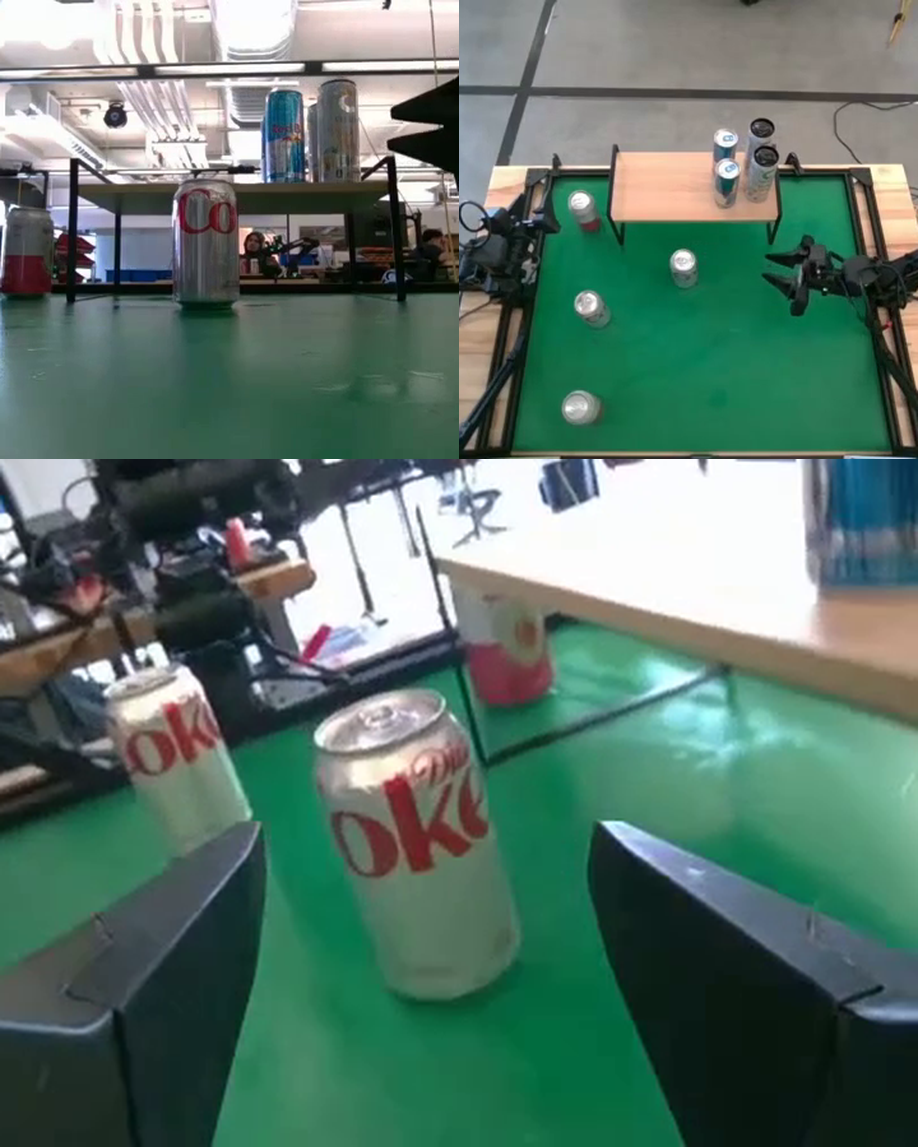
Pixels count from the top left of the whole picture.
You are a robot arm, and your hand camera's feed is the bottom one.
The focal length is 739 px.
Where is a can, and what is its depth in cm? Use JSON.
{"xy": [419, 876], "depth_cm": 30.0}
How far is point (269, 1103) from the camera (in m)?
0.313
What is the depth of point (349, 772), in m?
0.291
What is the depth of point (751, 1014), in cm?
7.0
